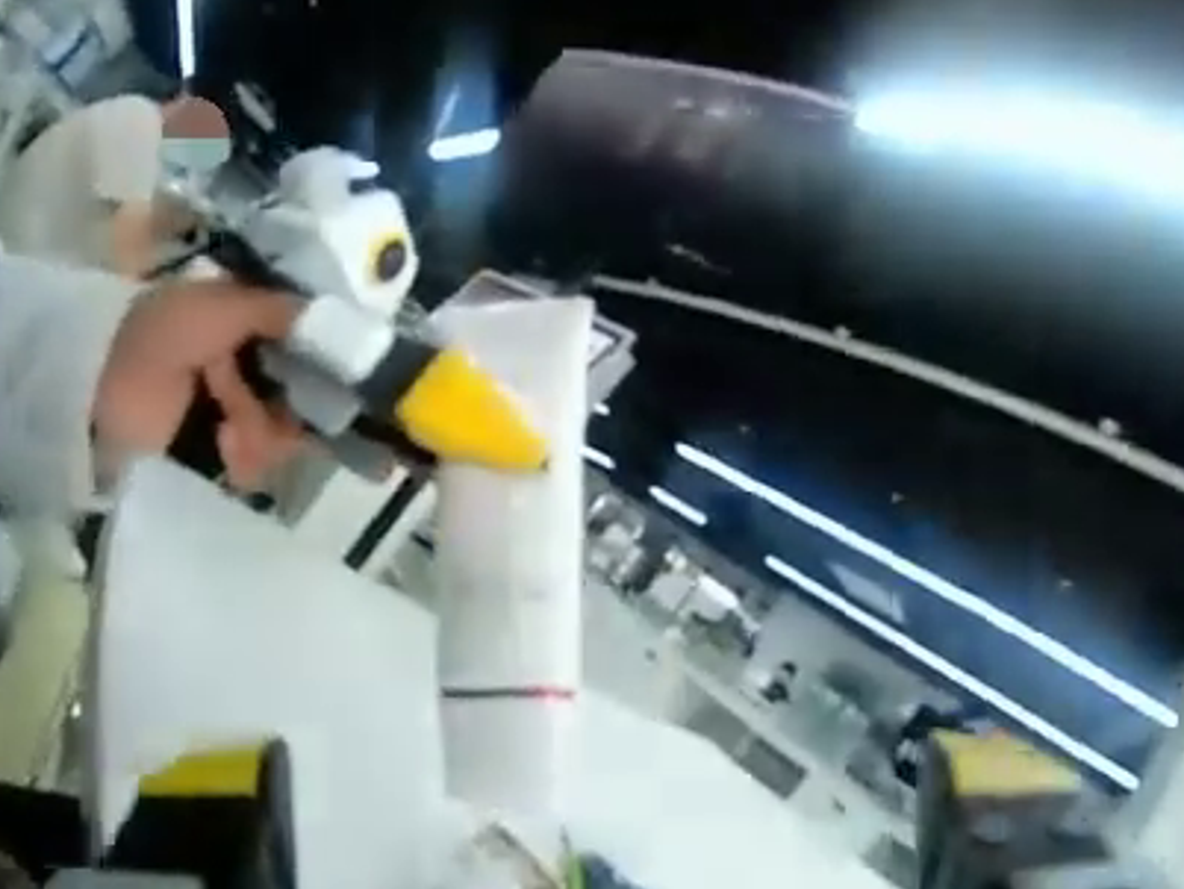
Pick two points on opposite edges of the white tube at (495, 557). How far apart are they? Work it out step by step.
Actual span: about 4.4 cm
Endpoints: (437, 557), (578, 557)
Span in pixels = 578 - 437 = 141 px
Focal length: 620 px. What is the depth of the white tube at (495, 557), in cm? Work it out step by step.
Depth = focal length * actual span / span in pixels = 620 * 4.4 / 141 = 19.3 cm
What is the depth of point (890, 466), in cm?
397.5
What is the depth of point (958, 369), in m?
2.786
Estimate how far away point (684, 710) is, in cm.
293.4
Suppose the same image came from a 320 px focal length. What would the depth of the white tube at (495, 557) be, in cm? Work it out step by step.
Depth = focal length * actual span / span in pixels = 320 * 4.4 / 141 = 10.0 cm
